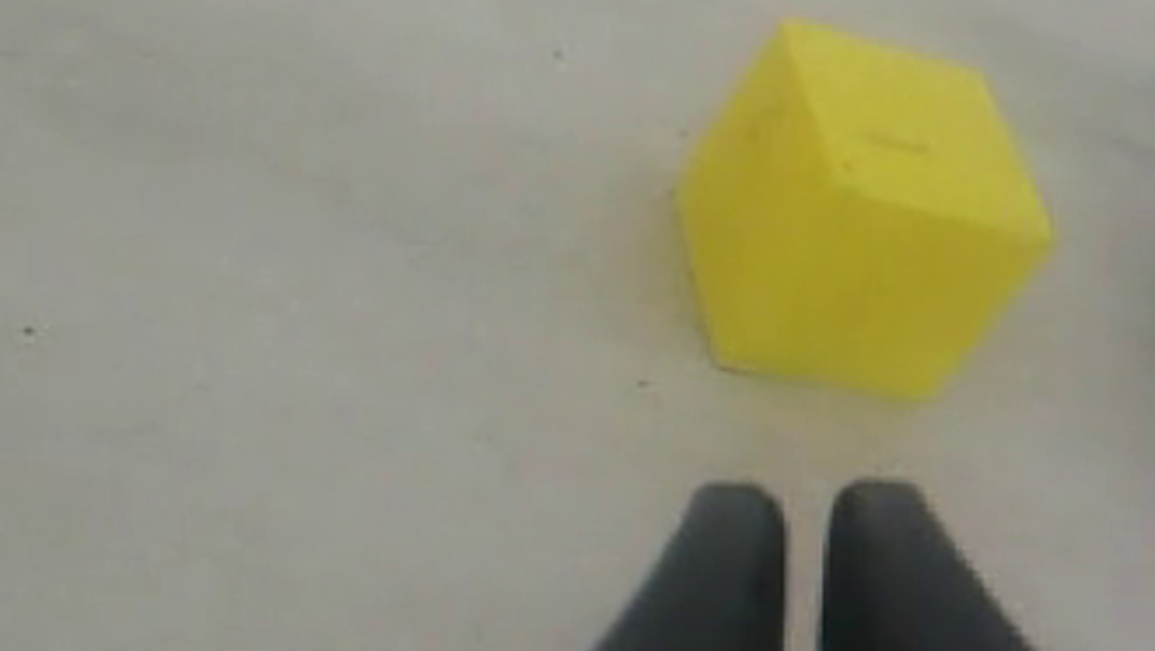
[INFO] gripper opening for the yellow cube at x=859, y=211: 0.089 meters
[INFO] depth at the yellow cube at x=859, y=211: 0.366 meters
